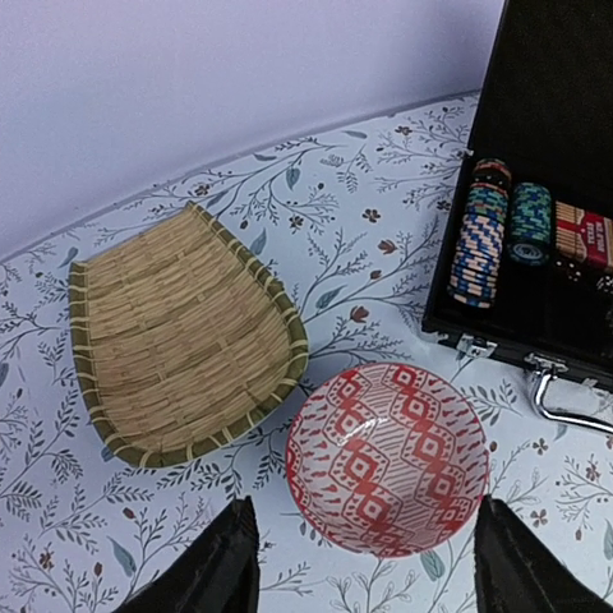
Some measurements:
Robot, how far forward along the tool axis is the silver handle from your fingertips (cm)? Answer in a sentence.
The silver handle is 19.3 centimeters ahead.

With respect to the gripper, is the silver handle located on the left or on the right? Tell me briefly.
Right, I think.

